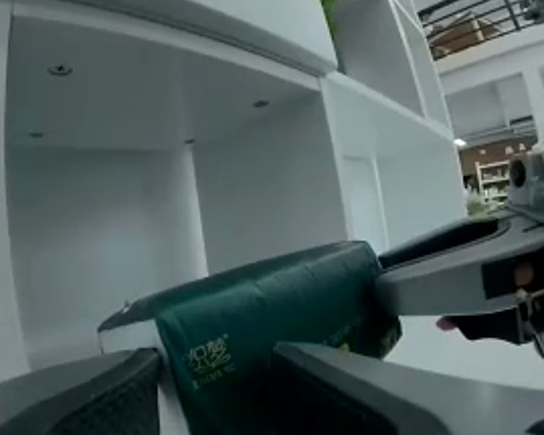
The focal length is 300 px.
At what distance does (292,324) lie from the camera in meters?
0.12

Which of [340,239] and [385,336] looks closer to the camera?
[385,336]

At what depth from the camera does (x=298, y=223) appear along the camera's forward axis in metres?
0.32

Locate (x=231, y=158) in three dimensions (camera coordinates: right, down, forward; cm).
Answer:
(-4.9, -7.3, 37.3)

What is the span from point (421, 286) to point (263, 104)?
215 mm

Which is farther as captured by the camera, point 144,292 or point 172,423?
point 144,292

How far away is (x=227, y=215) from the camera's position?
1.283 ft

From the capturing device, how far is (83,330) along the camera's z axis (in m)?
0.31

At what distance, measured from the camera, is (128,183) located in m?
0.37

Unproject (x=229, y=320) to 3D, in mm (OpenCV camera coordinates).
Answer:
(-14, 35, 101)

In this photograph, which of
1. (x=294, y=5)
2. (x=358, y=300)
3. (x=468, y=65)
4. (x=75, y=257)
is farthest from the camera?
(x=468, y=65)

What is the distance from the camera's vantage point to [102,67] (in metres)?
0.16

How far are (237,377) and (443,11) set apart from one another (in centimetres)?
518.7

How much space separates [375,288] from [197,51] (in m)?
0.18

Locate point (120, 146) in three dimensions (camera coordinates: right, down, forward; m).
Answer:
(-0.187, -0.089, 0.342)

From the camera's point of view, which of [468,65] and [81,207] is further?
[468,65]

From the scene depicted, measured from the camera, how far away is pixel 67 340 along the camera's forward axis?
0.964 feet

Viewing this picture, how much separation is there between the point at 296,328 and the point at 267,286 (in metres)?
0.02

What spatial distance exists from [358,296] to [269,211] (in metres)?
0.21

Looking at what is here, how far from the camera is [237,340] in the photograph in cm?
10.1

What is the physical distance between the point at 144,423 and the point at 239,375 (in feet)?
0.12

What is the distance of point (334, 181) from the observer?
0.946 ft

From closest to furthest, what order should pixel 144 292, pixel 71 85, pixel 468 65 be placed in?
pixel 71 85, pixel 144 292, pixel 468 65
